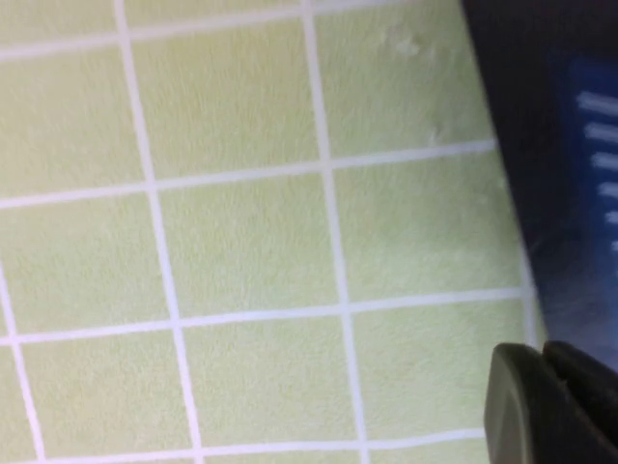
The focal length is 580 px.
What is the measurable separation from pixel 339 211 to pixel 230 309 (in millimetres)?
51

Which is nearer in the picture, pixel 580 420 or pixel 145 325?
pixel 580 420

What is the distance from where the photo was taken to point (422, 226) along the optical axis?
0.19 metres

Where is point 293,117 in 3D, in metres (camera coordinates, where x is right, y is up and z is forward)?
(-0.004, 0.039, 0.188)

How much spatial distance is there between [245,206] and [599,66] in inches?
4.62

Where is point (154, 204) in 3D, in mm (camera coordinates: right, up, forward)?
(-52, 12, 199)

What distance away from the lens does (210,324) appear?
204mm

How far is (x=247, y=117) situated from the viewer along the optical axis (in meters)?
0.19

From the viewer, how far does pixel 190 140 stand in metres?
0.19

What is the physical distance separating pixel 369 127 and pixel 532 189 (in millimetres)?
55

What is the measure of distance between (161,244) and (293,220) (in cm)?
4.6

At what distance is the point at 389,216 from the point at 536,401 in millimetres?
109

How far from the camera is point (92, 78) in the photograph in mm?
190

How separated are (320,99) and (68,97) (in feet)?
0.27

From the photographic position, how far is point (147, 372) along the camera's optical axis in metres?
0.21

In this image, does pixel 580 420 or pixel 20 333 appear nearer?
pixel 580 420

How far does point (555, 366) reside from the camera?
10.0 centimetres

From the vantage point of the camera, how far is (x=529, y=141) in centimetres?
18.3

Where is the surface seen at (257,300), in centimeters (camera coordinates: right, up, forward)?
(-1.7, -2.1, 20.1)

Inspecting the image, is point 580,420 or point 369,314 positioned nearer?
point 580,420

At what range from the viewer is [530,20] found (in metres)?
0.18
